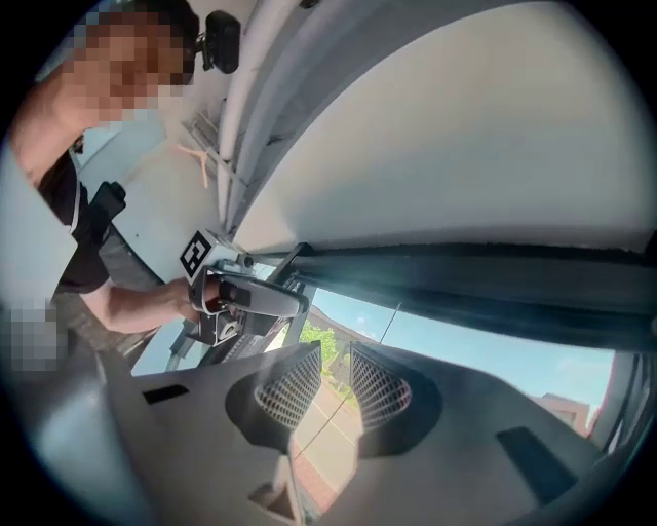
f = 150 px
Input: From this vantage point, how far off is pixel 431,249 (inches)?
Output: 9.0 inches
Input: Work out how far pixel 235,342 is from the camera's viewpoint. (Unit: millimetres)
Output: 404 millimetres
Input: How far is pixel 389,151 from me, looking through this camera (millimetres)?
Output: 154 millimetres
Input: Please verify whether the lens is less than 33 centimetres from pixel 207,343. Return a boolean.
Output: true
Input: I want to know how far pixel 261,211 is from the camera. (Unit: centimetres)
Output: 54.2 centimetres
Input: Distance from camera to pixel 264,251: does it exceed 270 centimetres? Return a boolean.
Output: false
